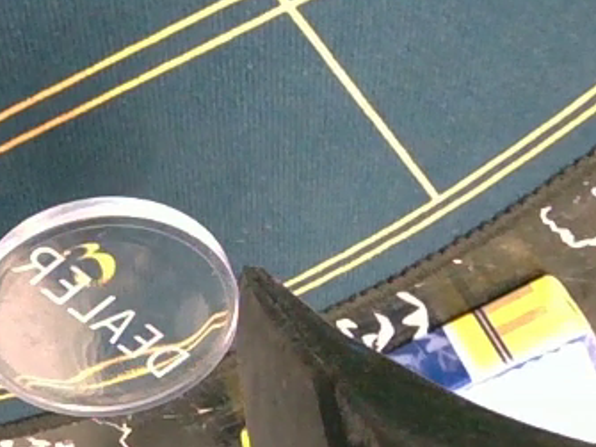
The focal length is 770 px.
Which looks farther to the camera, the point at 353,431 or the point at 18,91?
the point at 18,91

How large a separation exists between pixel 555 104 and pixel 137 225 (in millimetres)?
108

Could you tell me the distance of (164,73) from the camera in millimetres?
157

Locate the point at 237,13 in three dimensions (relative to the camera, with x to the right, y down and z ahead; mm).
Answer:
(-12, -42, 153)

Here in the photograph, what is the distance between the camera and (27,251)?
13.4cm

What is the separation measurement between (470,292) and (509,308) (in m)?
0.011

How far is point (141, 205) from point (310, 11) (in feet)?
0.177

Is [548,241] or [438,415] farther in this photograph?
[548,241]

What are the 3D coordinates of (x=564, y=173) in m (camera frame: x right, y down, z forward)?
(0.064, -0.013, 0.210)

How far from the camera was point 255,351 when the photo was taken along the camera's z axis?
12.6 centimetres

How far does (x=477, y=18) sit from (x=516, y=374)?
0.357 ft

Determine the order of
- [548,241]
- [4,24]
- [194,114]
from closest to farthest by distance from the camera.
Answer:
[4,24]
[194,114]
[548,241]

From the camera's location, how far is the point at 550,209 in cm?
22.6

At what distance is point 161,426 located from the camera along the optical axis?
24.7 cm

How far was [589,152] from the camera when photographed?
0.682 ft

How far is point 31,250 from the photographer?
0.438 feet

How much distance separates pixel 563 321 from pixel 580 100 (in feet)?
0.223

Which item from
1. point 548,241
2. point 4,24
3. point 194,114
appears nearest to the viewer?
point 4,24

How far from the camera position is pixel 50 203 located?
0.170 meters

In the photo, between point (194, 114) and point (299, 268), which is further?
point (299, 268)

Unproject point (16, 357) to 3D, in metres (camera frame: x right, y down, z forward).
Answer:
(-0.054, 0.026, 0.144)

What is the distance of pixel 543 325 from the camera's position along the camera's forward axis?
0.236m

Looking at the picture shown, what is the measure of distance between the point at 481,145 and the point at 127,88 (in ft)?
0.287
